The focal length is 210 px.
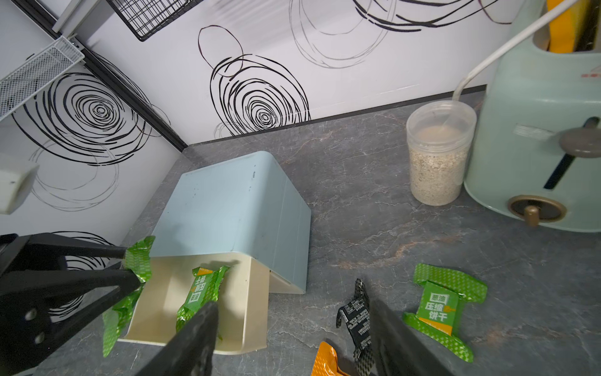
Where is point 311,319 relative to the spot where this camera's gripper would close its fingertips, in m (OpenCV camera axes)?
(0.024, 0.123, 0.200)

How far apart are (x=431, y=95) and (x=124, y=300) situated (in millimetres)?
570

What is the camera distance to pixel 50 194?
1.865 feet

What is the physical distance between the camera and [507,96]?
0.178 metres

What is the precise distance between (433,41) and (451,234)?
338mm

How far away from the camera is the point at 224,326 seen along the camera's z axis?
23.4 centimetres

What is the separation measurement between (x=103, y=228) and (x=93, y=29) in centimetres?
53.6

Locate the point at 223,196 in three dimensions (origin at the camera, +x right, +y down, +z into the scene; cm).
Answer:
(-8.7, 1.1, 25.8)

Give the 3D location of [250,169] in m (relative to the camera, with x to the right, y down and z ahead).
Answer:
(-0.054, -0.020, 0.262)

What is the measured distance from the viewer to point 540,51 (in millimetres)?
173

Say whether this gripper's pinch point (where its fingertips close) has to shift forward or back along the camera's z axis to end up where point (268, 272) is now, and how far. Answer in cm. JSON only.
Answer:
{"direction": "forward", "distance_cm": 13.6}

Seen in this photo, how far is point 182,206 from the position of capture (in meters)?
0.288

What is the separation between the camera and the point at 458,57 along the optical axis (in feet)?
1.307

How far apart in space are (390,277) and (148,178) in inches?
32.96

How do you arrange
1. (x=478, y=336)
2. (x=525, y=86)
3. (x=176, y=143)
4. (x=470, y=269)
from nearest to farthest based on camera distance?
1. (x=525, y=86)
2. (x=478, y=336)
3. (x=470, y=269)
4. (x=176, y=143)

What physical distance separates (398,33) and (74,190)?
35.74 inches

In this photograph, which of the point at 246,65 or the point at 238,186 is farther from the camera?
the point at 246,65

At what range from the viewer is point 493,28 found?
35.8 cm

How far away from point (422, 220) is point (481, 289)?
0.096m

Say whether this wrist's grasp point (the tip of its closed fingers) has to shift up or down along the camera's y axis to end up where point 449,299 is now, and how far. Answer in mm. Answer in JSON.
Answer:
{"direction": "down", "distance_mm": 64}

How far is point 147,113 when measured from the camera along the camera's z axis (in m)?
0.756

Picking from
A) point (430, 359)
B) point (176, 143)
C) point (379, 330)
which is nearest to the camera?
point (430, 359)

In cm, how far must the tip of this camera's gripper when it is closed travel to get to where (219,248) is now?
14.1

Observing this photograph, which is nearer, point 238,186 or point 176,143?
point 238,186

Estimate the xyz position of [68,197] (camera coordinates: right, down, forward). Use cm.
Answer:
(-64.3, 2.7, 59.7)

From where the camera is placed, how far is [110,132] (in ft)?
2.248

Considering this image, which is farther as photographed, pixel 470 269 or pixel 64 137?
pixel 64 137
